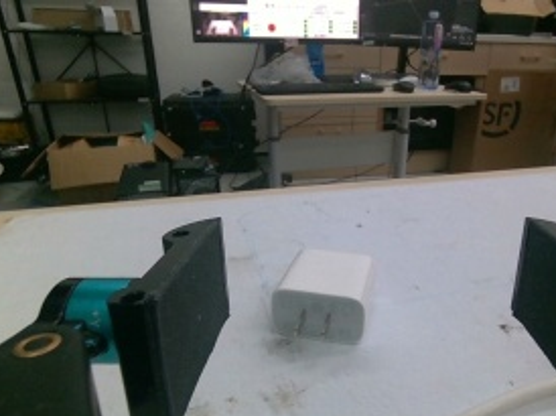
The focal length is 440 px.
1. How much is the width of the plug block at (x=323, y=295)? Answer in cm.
Roughly 4.4 cm.
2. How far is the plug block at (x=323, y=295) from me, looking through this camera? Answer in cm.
Roughly 21.5 cm.
